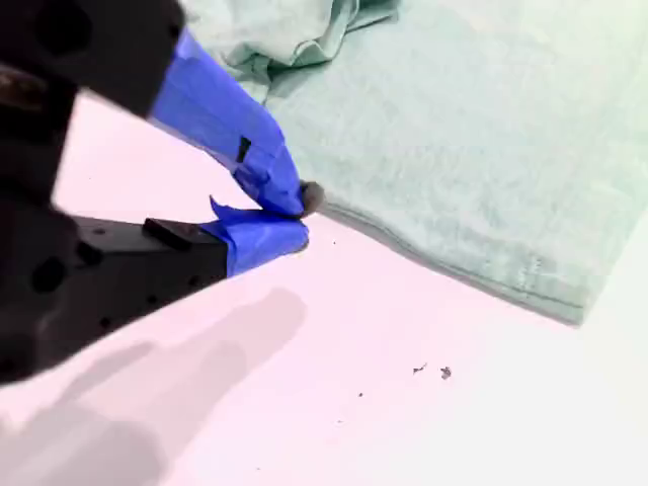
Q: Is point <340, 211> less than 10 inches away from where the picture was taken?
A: yes
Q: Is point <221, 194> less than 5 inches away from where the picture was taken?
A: no
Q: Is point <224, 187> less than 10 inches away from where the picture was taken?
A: yes
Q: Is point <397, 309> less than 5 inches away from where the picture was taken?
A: no
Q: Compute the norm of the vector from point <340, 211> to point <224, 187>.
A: 5.7 centimetres
